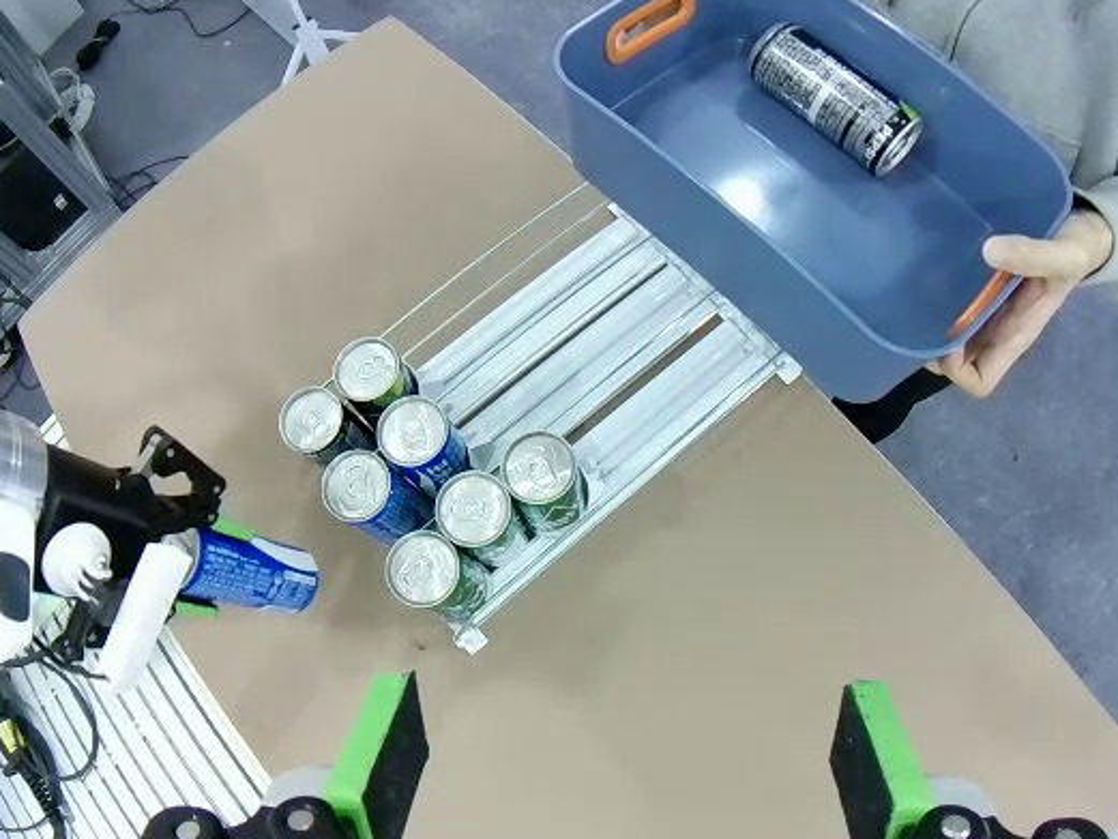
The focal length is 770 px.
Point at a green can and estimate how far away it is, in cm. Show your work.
Pixel: (543, 477)
Endpoints: (516, 496), (578, 466)
Size in pixels = sqrt((578 - 516)^2 + (496 - 466)^2) = 69 px
Real size: about 4.6 cm
Depth = focal length * real size / size in pixels = 770 * 4.6 / 69 = 51.3 cm
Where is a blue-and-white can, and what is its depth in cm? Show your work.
Pixel: (372, 498)
Endpoints: (353, 524), (395, 472)
Size in pixels = sqrt((395 - 353)^2 + (524 - 472)^2) = 67 px
Real size: about 4.6 cm
Depth = focal length * real size / size in pixels = 770 * 4.6 / 67 = 52.9 cm
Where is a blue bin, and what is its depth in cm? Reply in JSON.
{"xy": [855, 267], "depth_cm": 47.3}
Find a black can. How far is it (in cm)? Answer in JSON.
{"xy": [797, 69], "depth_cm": 46.0}
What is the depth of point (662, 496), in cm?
65.6
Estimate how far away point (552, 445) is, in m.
0.520
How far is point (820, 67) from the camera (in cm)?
45.5
